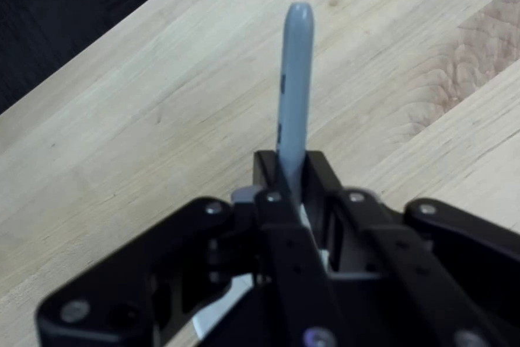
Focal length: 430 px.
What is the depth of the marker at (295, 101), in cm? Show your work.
Physical span ~ 1.1 cm
Opposite edges: (279, 100), (308, 102)
Span in the image = sqrt((308 - 279)**2 + (102 - 100)**2) = 29 px
Distance from the camera = focal length * physical span / span in the image = 430 * 1.1 / 29 = 16.3 cm
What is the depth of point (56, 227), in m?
0.31
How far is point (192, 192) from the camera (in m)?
0.30
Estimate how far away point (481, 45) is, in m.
0.29
